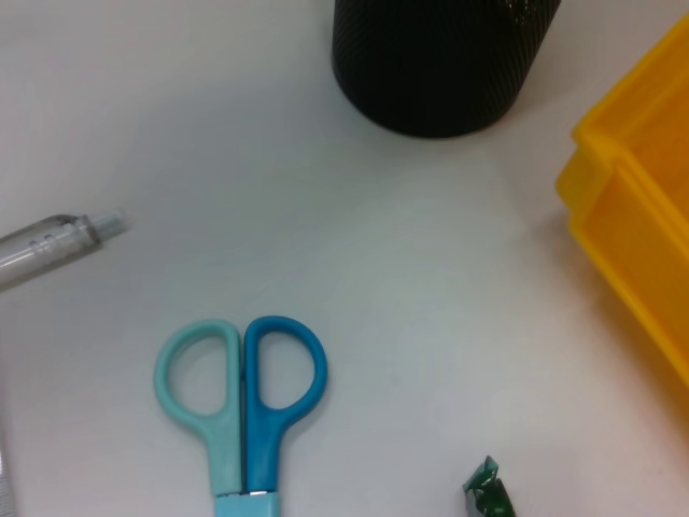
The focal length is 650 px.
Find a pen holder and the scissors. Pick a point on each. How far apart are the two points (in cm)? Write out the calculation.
Pen holder: pixel (443, 53), depth ≈ 21.9 cm
Scissors: pixel (241, 410), depth ≈ 20.4 cm
Gap across the image ≈ 13.3 cm
Depth gap = 21.9 - 20.4 = 1.5 cm
Total distance = sqrt(gap across the image^2 + depth gap^2) = sqrt(13.3^2 + 1.5^2) = 13.4 cm
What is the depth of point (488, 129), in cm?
26.1
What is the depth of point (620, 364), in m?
0.222
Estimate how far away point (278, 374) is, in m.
0.212
